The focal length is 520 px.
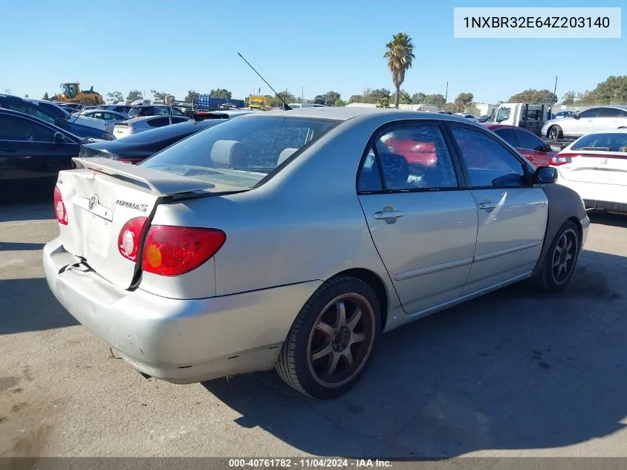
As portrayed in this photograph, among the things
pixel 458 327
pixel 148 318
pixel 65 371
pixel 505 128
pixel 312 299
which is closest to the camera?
pixel 148 318

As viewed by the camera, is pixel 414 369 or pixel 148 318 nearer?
pixel 148 318

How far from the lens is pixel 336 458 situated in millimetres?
2519

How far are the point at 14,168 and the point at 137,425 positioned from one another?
635cm

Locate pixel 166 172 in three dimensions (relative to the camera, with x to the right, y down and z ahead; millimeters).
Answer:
(-840, -357, 2985)

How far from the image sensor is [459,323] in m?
4.14

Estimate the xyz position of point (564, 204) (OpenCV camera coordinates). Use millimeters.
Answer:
(2242, -272, 4658)

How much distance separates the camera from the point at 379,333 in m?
3.22

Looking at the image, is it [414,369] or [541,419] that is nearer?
[541,419]

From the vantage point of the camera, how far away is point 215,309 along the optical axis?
234cm

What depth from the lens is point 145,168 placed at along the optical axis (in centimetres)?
274

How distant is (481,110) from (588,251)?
155 ft

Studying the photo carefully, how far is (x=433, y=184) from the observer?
347cm

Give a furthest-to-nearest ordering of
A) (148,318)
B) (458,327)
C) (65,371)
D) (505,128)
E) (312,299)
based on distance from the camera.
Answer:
(505,128) > (458,327) > (65,371) > (312,299) > (148,318)

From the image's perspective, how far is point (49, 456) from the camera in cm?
246

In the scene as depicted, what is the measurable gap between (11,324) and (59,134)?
5131 mm

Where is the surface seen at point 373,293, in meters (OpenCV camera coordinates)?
(0.35, 0.34, 3.05)

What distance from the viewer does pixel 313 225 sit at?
265cm

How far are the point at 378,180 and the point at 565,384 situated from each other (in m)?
1.73

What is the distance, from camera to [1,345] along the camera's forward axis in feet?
11.4

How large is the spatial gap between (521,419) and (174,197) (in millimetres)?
2190

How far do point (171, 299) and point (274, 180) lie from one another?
0.80 m

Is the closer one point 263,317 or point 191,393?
point 263,317
